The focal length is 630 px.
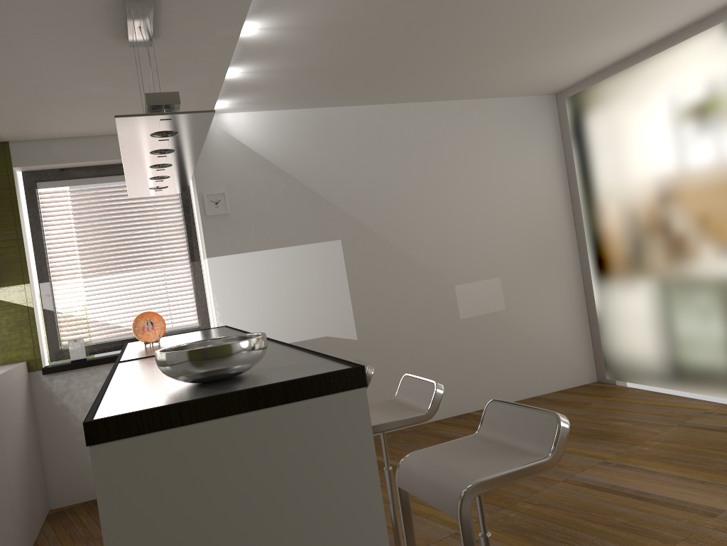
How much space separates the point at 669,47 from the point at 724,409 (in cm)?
268

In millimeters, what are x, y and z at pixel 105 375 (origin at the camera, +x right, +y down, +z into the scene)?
(-1922, 764, 4689)

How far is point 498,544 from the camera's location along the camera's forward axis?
297 cm

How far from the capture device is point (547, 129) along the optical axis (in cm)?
592

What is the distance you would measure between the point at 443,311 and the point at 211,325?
1.98 metres

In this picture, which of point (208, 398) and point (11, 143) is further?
point (11, 143)

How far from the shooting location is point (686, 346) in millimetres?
4897

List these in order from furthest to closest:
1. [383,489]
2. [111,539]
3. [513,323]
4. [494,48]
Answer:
[513,323]
[494,48]
[383,489]
[111,539]

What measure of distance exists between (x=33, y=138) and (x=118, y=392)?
3.49m

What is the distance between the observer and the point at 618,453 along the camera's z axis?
3948 mm

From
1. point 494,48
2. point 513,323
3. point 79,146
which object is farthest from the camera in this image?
point 513,323

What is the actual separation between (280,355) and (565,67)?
4.01 m

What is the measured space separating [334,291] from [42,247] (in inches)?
88.4

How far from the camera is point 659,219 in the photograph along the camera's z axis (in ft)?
16.3

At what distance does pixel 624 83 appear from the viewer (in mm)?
5118

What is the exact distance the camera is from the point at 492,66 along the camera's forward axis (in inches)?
188

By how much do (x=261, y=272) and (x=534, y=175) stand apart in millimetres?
2710

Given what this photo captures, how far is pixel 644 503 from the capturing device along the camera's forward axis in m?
3.18

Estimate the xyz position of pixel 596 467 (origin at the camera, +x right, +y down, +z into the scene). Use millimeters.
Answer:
(1394, 1164, 3774)

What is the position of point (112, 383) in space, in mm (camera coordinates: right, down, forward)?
(-816, 359, 2046)

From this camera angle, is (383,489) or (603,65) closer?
(383,489)

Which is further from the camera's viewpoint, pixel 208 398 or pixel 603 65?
pixel 603 65

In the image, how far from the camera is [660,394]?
5200 millimetres
